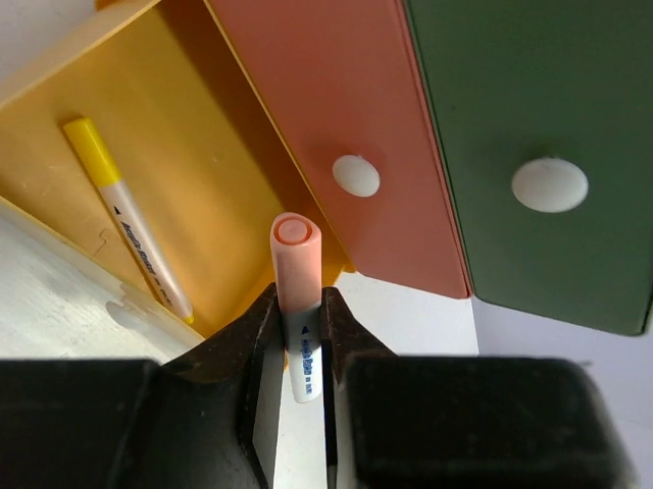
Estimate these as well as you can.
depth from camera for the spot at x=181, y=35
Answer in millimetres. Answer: The camera is 211 mm from the spot at x=181, y=35.
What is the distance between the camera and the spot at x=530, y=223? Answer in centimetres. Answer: Somewhere near 14.8 cm.
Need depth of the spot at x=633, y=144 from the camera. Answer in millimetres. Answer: It's about 107 mm away.
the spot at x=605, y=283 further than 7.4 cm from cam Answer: yes
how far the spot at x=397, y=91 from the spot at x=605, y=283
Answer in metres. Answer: Roughly 0.109 m in a straight line.
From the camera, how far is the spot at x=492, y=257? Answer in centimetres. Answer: Estimated at 17.5 cm.
